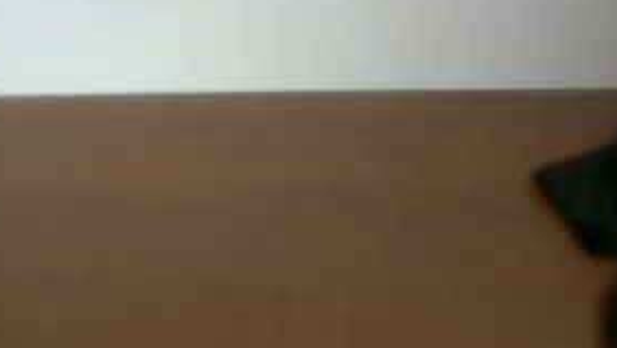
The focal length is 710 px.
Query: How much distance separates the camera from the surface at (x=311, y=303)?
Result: 0.407 meters.
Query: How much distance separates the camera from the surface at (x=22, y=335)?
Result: 0.368 meters.
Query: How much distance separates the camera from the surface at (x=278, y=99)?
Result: 0.632 meters.
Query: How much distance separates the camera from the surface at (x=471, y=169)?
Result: 0.543 meters.
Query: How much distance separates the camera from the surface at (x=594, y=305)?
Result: 0.421 meters.
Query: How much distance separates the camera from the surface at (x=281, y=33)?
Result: 0.615 meters.
